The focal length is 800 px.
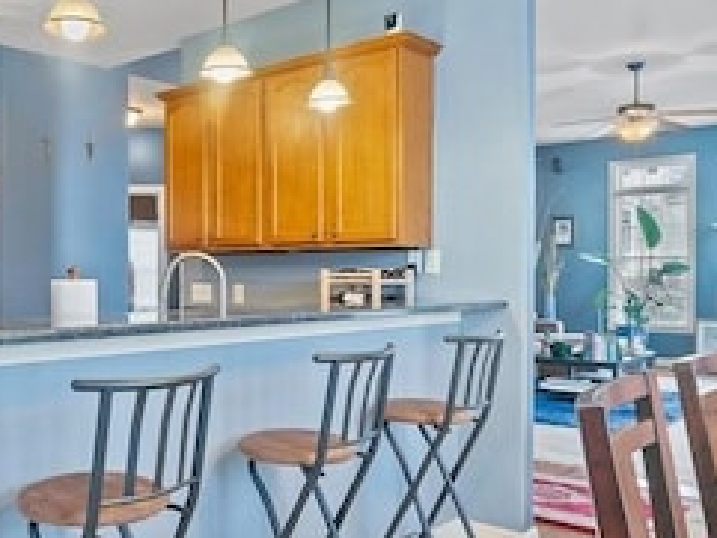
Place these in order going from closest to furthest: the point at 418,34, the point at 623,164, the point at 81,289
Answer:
the point at 81,289 → the point at 418,34 → the point at 623,164

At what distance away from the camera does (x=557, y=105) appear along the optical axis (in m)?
8.65

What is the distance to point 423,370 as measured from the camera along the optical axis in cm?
370

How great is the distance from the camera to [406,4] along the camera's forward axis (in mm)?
4233

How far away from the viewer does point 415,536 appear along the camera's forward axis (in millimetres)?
3655

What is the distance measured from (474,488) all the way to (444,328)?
2.54 ft

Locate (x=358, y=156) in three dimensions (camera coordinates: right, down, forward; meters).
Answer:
(-0.05, -0.54, 4.00)

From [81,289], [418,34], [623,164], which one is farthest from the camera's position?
[623,164]

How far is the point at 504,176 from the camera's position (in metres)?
3.97

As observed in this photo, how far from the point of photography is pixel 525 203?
396 centimetres

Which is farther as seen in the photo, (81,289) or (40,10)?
(40,10)

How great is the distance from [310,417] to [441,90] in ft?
6.16

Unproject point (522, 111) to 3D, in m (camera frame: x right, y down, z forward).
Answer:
(0.66, -0.71, 3.94)

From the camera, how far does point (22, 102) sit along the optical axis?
5.10 metres

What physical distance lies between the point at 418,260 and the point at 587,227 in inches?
297

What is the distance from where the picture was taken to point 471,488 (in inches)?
157

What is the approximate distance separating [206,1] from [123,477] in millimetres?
3210

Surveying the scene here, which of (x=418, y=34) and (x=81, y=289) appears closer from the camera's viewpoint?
(x=81, y=289)

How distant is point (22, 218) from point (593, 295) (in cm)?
790

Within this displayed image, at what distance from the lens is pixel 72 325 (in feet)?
6.76

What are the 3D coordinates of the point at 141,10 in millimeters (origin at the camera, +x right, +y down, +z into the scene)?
(-1269, -1498, 4490)

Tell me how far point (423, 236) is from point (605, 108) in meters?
5.45
